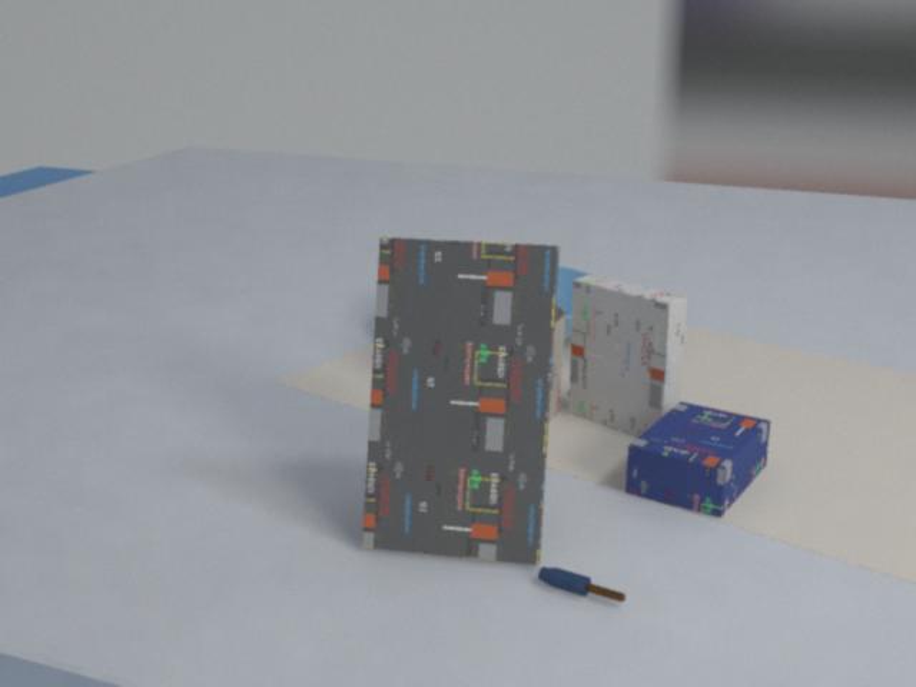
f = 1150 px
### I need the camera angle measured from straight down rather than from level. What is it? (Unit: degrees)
71

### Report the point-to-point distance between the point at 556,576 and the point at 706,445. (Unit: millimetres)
128

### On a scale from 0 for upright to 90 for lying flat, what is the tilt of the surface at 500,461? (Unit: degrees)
18

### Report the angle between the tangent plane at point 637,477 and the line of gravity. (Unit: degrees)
0

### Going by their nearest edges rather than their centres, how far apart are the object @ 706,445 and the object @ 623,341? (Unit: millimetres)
7

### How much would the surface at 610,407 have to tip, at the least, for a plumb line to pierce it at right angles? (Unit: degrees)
90

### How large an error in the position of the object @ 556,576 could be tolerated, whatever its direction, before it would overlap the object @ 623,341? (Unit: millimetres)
164

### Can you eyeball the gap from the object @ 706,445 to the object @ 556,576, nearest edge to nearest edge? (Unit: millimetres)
96

